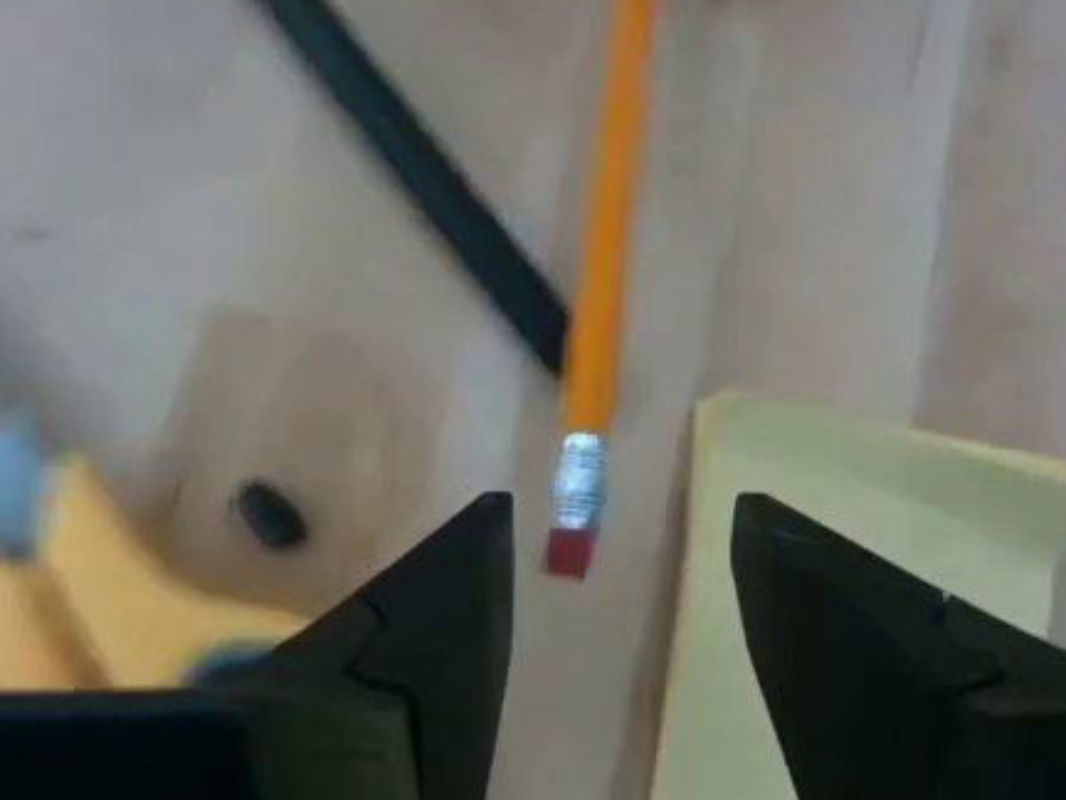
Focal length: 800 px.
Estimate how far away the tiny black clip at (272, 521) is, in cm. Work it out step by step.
Actual size ≈ 1.4 cm
Edges: (239, 488), (297, 545)
Size in the image = √((297 − 239)² + (545 − 488)²) = 81 px
Depth = focal length × actual size / size in the image = 800 × 1.4 / 81 = 13.8 cm
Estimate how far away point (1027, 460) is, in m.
0.17
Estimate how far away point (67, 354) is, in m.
0.13
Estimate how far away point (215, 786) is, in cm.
3.6
